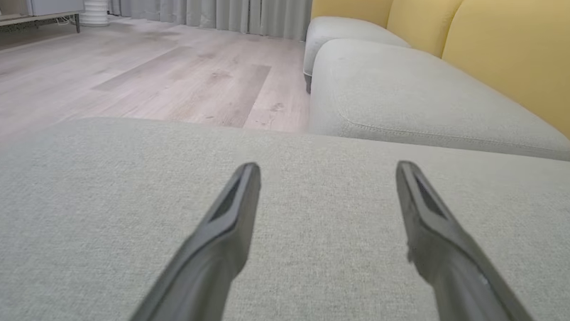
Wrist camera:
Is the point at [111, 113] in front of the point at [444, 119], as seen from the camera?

No.

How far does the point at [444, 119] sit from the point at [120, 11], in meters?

3.78m.

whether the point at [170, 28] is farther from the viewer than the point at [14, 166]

Yes.

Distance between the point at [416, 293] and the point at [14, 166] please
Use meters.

0.38m.

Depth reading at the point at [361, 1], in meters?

2.57m.

